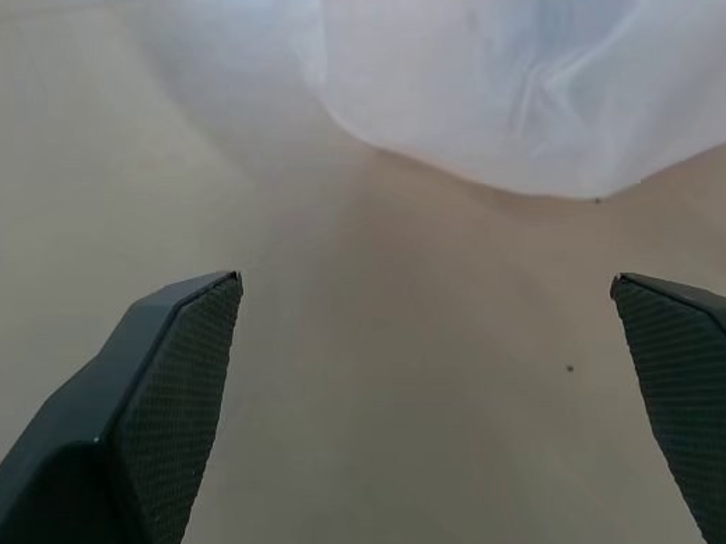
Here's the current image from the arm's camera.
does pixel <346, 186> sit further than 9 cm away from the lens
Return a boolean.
true
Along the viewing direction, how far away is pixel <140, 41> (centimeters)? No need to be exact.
approx. 22 cm
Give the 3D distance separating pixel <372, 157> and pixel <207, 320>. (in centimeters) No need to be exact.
approx. 12 cm
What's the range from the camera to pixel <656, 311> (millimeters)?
approx. 89 mm
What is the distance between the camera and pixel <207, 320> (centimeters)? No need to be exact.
approx. 9 cm
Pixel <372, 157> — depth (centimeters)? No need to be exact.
approx. 19 cm
